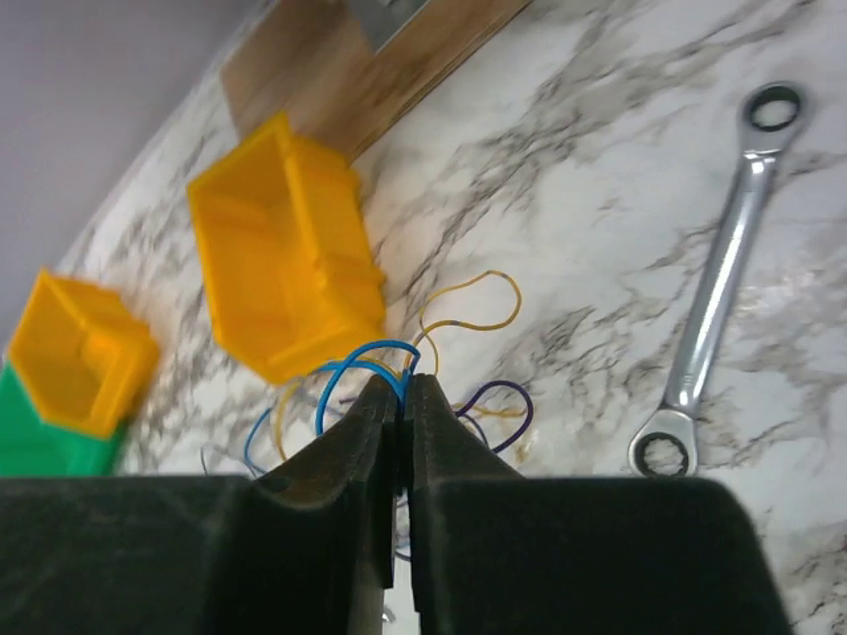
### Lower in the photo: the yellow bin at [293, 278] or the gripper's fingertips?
The gripper's fingertips

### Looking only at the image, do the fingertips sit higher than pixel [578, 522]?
Yes

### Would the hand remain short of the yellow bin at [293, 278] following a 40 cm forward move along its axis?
No

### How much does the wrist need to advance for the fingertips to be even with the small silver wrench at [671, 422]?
About 5.8 cm

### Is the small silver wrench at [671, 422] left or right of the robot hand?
Right

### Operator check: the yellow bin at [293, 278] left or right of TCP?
Left

